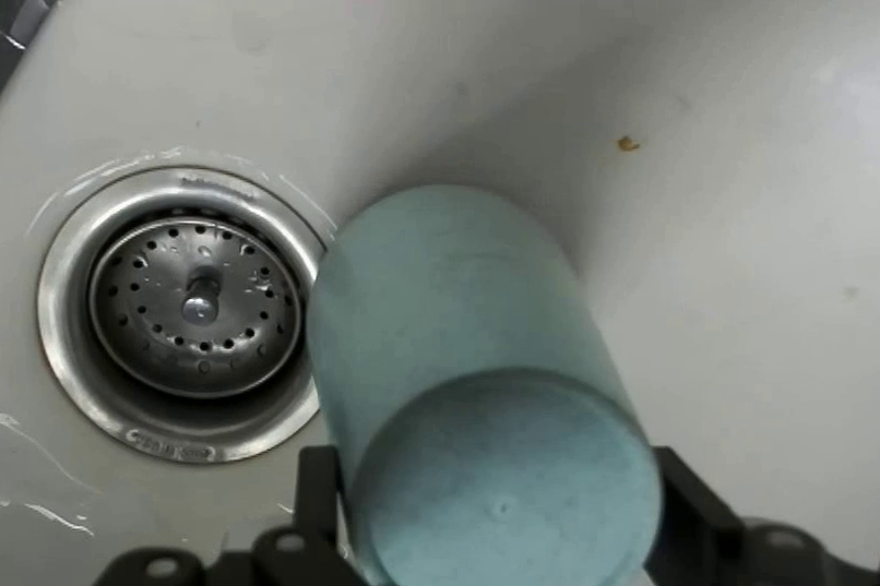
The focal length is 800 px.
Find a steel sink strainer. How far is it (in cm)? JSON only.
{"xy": [177, 276], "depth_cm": 31.6}
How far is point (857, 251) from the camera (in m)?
0.303
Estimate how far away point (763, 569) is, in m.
0.112
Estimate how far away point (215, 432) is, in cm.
34.3
